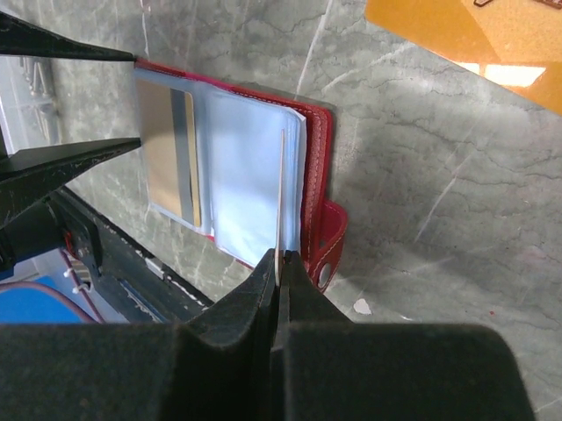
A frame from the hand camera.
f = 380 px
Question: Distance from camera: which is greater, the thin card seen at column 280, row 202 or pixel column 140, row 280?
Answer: pixel column 140, row 280

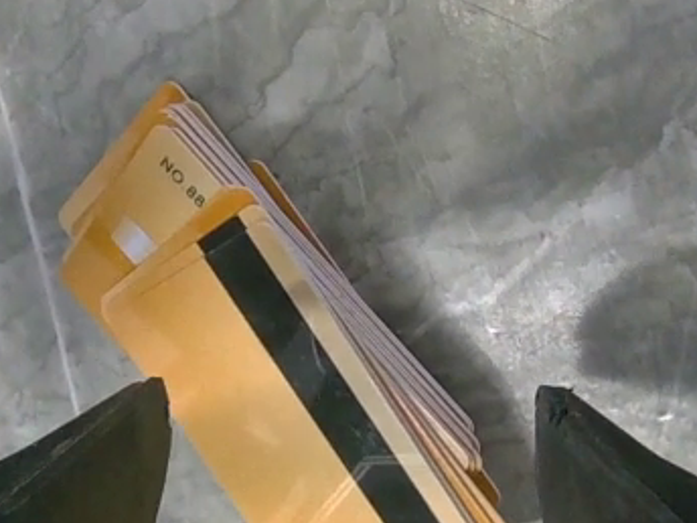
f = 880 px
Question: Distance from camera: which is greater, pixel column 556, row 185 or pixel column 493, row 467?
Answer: pixel column 493, row 467

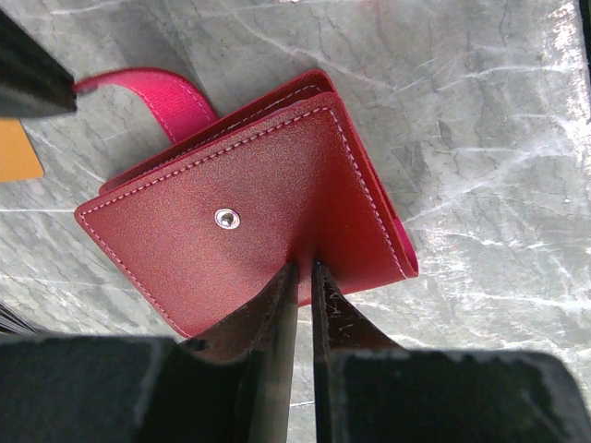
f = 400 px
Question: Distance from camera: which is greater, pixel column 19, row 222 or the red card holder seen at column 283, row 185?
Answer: pixel column 19, row 222

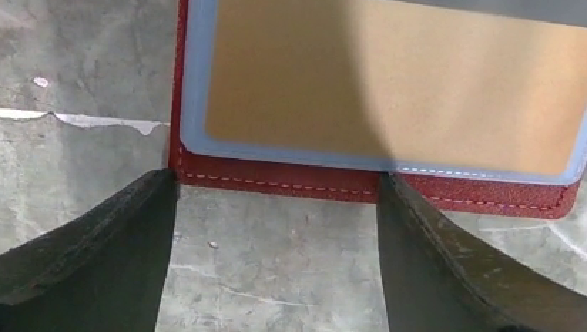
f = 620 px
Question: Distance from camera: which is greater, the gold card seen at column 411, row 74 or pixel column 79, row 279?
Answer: gold card seen at column 411, row 74

